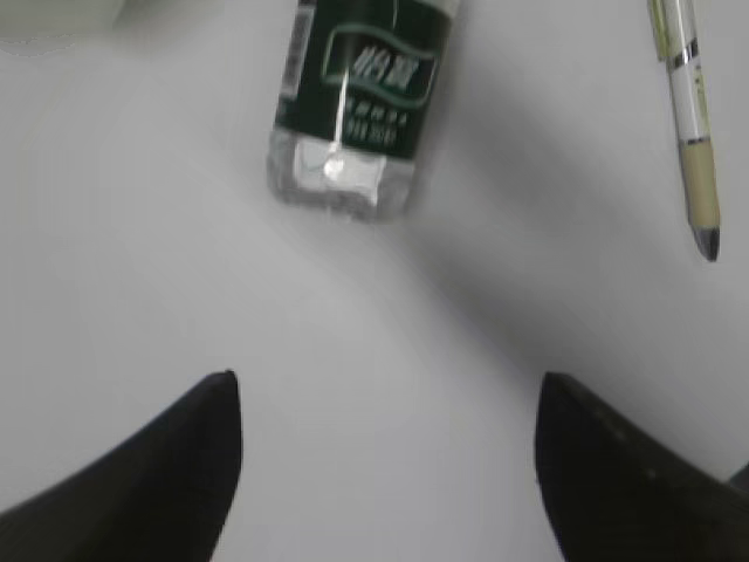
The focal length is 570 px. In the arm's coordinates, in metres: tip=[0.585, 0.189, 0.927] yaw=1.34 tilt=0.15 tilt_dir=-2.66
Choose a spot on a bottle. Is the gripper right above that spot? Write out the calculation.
Bottle: at (365, 57)
Going straight down, the gripper lands at: (414, 253)
Offset right in the picture: about -0.016 m
Offset up in the picture: about 0.081 m
Picture right, in the arm's axes = (cos(yaw), sin(yaw)) = (cos(1.34), sin(1.34)) = (0.229, 0.973)
Picture up, in the arm's axes = (-sin(yaw), cos(yaw)) = (-0.973, 0.229)
Move = offset right * picture right + offset up * picture up = -0.016 * (0.229, 0.973) + 0.081 * (-0.973, 0.229) = (-0.082, 0.003) m
Target = tip + move = (0.585, 0.189) + (-0.082, 0.003) = (0.503, 0.192) m
Distance to move = sqrt((-0.082)^2 + 0.003^2) = 0.082 m
Lined up (within 0.02 m)? 0.082 >= 0.02, so no
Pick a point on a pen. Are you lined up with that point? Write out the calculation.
Pen: at (674, 24)
Going straight down, the gripper lands at: (414, 253)
Offset right in the picture: about 0.102 m
Offset up in the picture: about 0.098 m
Picture right, in the arm's axes = (cos(yaw), sin(yaw)) = (cos(1.34), sin(1.34)) = (0.229, 0.973)
Picture up, in the arm's axes = (-sin(yaw), cos(yaw)) = (-0.973, 0.229)
Move = offset right * picture right + offset up * picture up = 0.102 * (0.229, 0.973) + 0.098 * (-0.973, 0.229) = (-0.072, 0.122) m
Target = tip + move = (0.585, 0.189) + (-0.072, 0.122) = (0.513, 0.311) m
Distance to move = sqrt((-0.072)^2 + 0.122^2) = 0.142 m
Lined up (within 0.02 m)? 0.142 >= 0.02, so no
